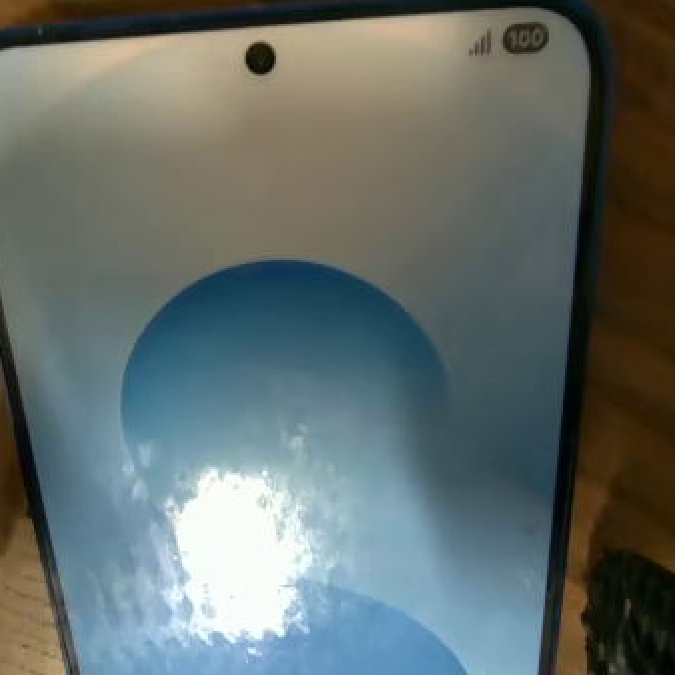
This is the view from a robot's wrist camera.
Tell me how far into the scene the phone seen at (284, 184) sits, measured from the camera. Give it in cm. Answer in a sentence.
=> It's 8.0 centimeters away.
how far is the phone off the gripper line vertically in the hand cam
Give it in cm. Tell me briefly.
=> A correction of 5.6 centimeters up.
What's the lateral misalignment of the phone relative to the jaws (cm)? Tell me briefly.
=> 0.1 centimeters right, more or less.
